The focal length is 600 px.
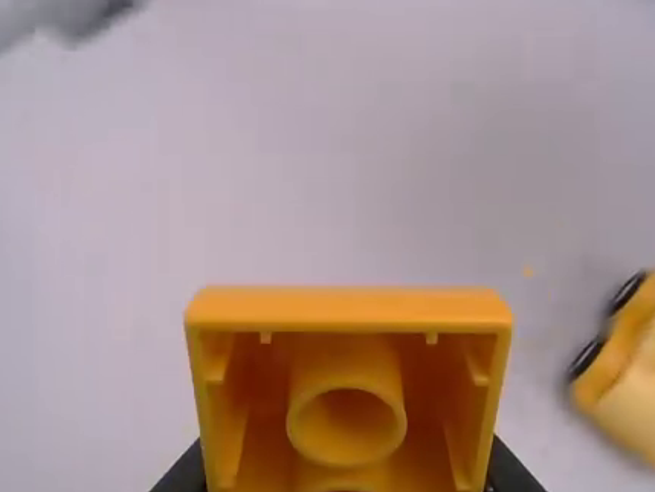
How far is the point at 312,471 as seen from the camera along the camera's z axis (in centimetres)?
6.7

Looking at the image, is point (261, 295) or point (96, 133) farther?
point (96, 133)

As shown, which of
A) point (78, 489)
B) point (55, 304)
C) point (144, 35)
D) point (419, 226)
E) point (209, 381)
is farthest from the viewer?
point (144, 35)

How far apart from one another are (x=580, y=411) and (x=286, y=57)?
266mm

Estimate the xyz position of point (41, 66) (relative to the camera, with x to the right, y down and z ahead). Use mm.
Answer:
(-171, -108, 357)

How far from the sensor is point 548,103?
0.379m

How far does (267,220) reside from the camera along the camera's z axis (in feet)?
1.032

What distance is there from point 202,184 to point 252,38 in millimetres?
119

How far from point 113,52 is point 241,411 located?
13.84 inches

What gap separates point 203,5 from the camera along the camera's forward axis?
1.303ft

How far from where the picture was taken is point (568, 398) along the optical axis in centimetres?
28.0

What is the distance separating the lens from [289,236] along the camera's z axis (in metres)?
0.311

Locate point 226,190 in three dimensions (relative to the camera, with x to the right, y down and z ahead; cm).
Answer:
(-5.4, -3.0, 32.2)

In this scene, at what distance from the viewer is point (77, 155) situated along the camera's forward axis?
326 mm

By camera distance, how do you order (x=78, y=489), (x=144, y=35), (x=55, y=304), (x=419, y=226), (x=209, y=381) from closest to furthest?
(x=209, y=381) < (x=78, y=489) < (x=55, y=304) < (x=419, y=226) < (x=144, y=35)

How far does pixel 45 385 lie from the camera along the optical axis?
26.2 cm

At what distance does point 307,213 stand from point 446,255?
77 mm

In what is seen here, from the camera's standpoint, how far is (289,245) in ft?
1.012

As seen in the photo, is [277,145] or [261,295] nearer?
[261,295]

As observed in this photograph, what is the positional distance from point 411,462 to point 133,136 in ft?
0.996

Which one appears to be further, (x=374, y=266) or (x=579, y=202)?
(x=579, y=202)

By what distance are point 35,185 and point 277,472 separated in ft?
0.955

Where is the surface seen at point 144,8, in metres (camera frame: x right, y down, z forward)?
(-0.121, -0.157, 0.391)
